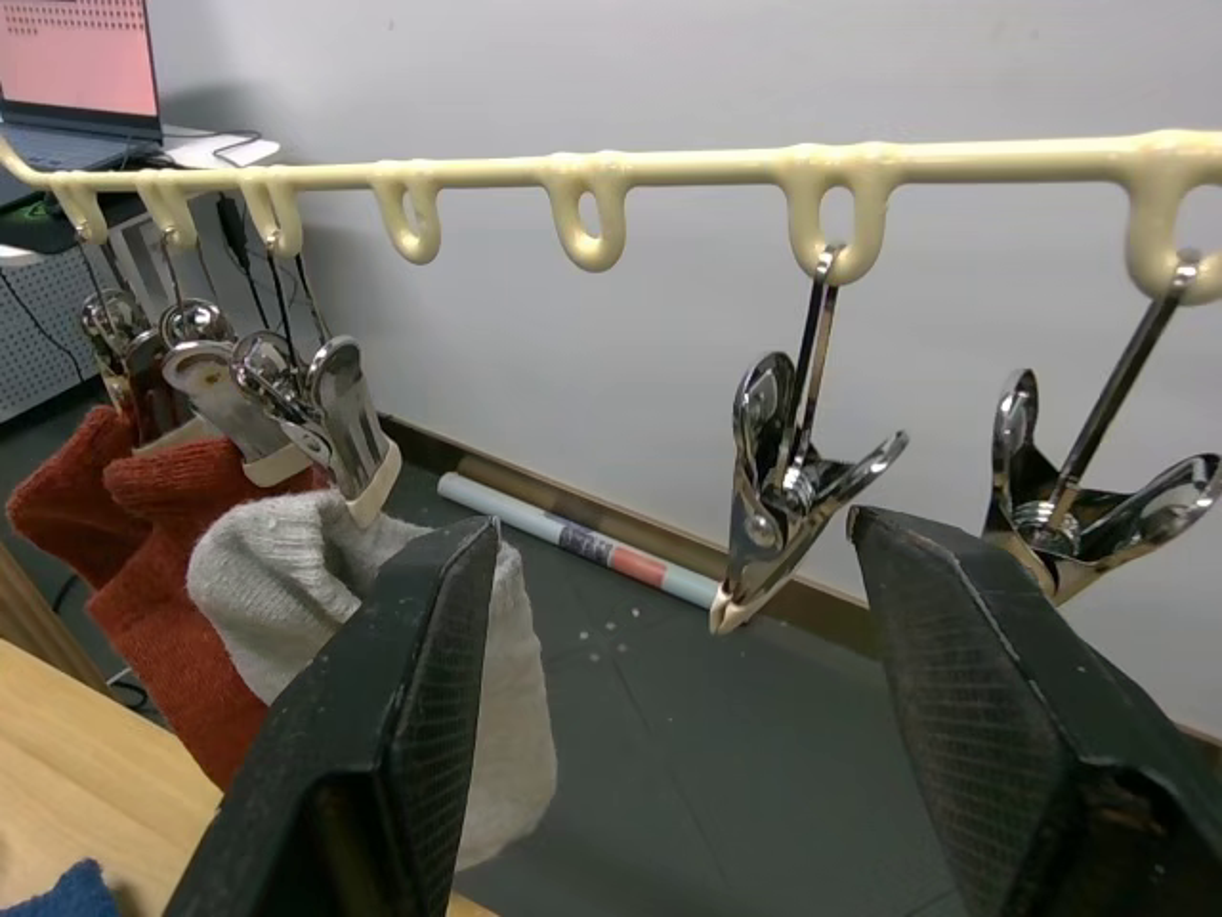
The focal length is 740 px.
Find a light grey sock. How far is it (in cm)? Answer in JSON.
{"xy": [281, 572], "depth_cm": 16.9}
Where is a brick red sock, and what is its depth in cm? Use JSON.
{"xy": [62, 507], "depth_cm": 21.0}
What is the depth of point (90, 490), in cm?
21.1
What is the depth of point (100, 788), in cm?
30.6
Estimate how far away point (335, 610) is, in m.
0.171
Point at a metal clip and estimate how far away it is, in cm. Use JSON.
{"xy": [770, 516], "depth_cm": 13.0}
